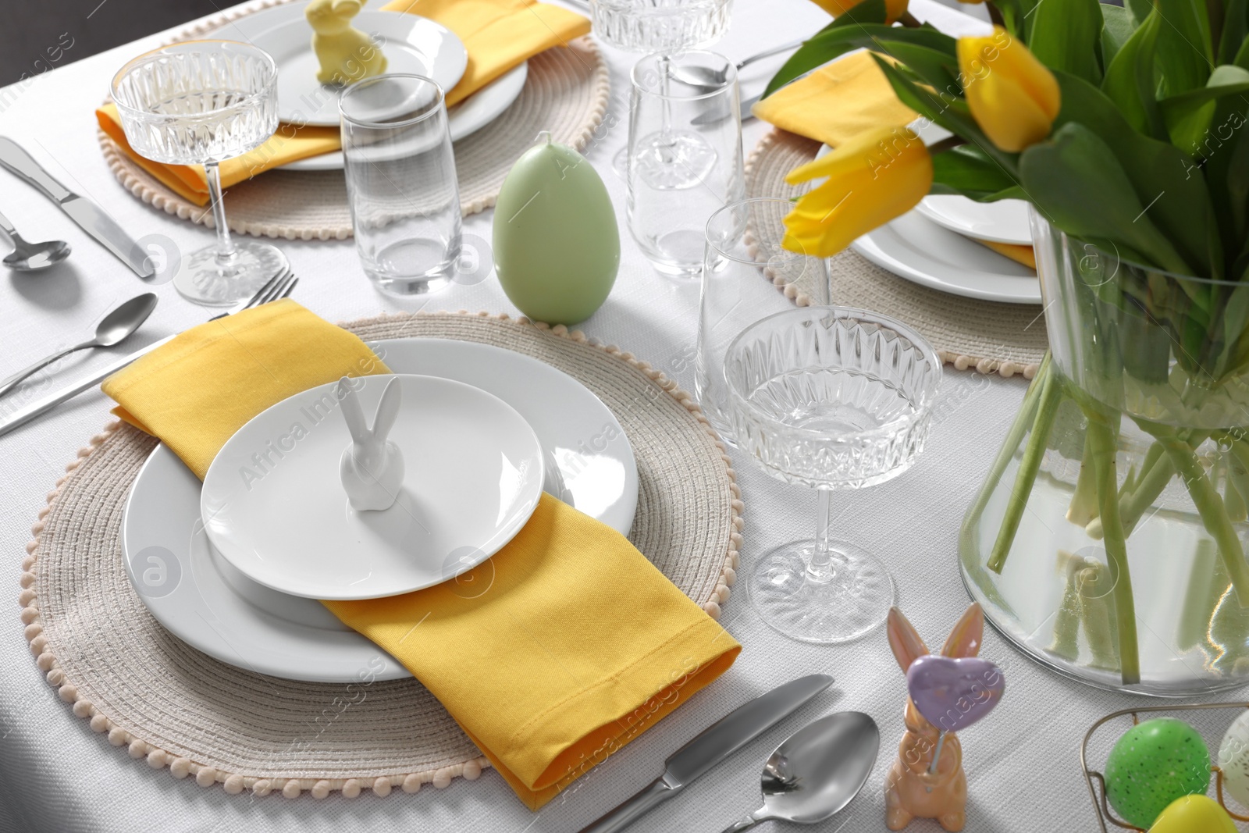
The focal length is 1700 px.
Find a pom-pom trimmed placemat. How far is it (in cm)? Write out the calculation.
Position in the image: (365, 712)
Edges: (60, 697), (724, 462)
Span in the image = sqrt((724 - 60)**2 + (697 - 462)**2) = 704 px
Real span ~ 33.9 cm
Depth = focal length * real span / span in the image = 1700 * 33.9 / 704 = 81.9 cm
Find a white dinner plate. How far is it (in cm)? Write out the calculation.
Position in the image: (309, 624)
Edges: (151, 612), (609, 410)
Span in the image = sqrt((609 - 151)**2 + (612 - 410)**2) = 501 px
Real span ~ 25.0 cm
Depth = focal length * real span / span in the image = 1700 * 25.0 / 501 = 84.8 cm
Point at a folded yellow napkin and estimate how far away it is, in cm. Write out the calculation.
Position in the image: (489, 624)
Edges: (169, 345), (653, 724)
Span in the image = sqrt((653 - 169)**2 + (724 - 345)**2) = 615 px
Real span ~ 29.1 cm
Depth = focal length * real span / span in the image = 1700 * 29.1 / 615 = 80.4 cm
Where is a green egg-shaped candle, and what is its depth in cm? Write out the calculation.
Position in the image: (556, 236)
Edges: (546, 133), (564, 321)
Span in the image = sqrt((564 - 546)**2 + (321 - 133)**2) = 189 px
Real span ~ 11.0 cm
Depth = focal length * real span / span in the image = 1700 * 11.0 / 189 = 98.9 cm
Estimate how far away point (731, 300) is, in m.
0.851
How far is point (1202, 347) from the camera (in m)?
0.700
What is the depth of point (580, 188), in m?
0.994
